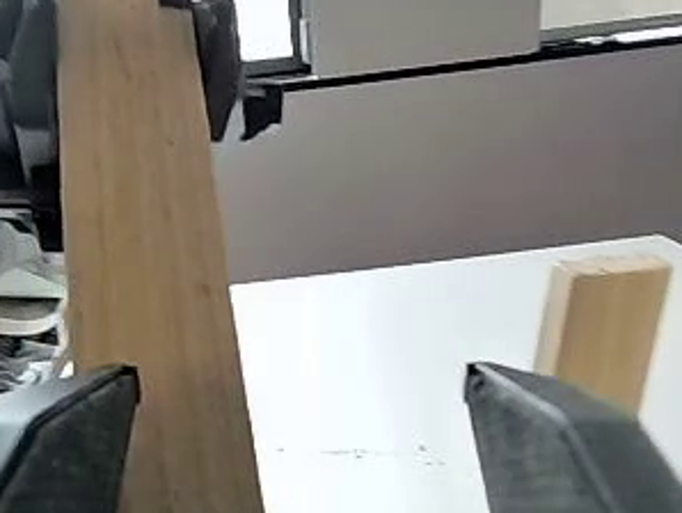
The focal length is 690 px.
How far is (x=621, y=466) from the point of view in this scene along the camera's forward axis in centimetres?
6.7

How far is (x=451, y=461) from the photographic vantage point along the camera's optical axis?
0.53 meters

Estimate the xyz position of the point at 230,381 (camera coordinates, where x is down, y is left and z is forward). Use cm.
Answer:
(2.3, 2.1, 12.7)

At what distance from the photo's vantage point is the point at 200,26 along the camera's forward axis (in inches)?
7.80

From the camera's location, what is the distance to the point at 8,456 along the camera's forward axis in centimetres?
6.7

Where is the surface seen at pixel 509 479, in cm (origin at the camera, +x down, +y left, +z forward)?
(2.9, -2.2, 8.7)

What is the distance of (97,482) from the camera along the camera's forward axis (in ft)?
0.28

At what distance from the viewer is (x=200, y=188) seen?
15.7cm

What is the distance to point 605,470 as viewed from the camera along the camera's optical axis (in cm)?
6.7

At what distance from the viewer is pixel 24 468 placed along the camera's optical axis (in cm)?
6.6

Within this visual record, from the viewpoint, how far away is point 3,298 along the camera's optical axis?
335 millimetres
